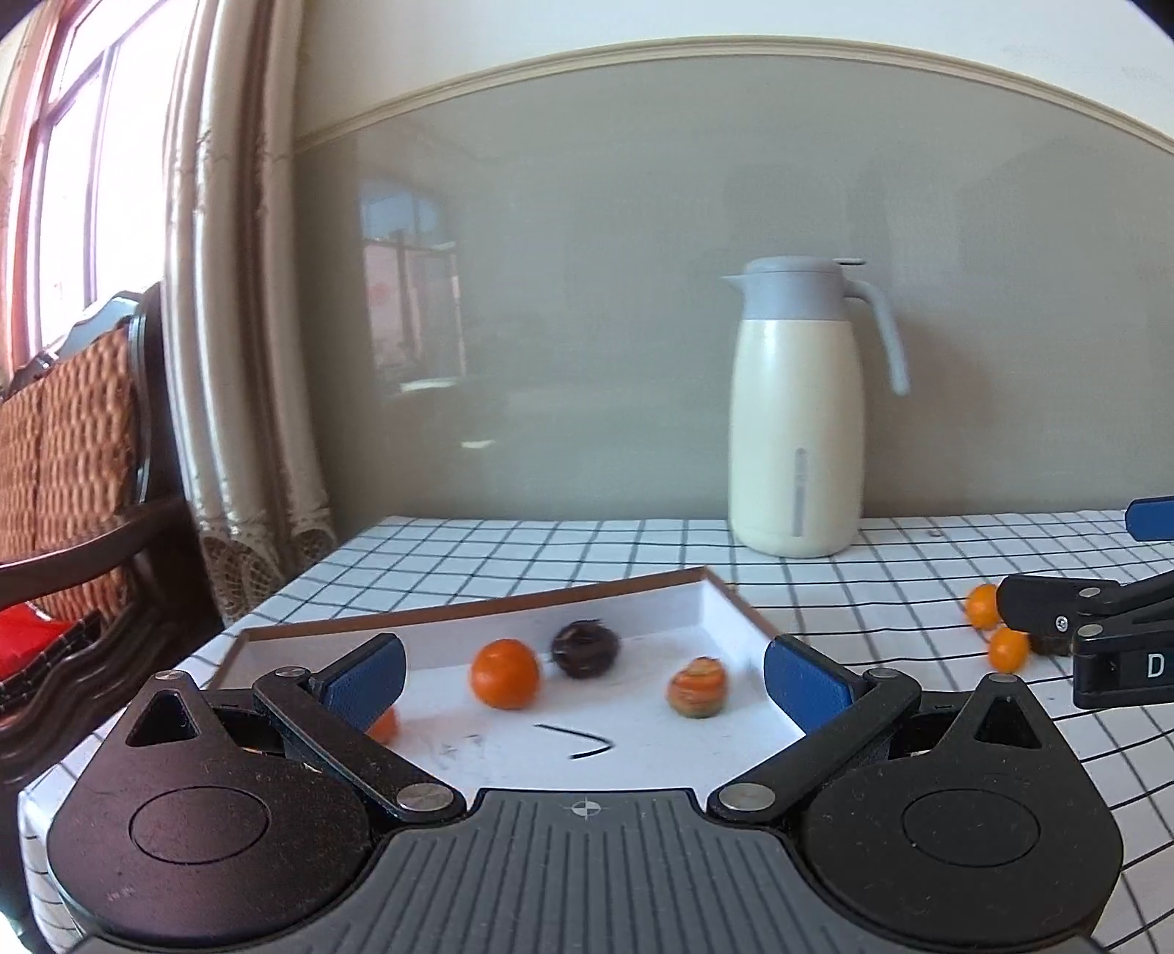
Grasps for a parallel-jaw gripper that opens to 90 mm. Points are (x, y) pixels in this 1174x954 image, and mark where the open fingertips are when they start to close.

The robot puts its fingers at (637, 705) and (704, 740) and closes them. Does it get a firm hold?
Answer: No

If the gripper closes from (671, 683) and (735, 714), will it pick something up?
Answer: Yes

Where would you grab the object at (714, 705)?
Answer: [[657, 698], [737, 694]]

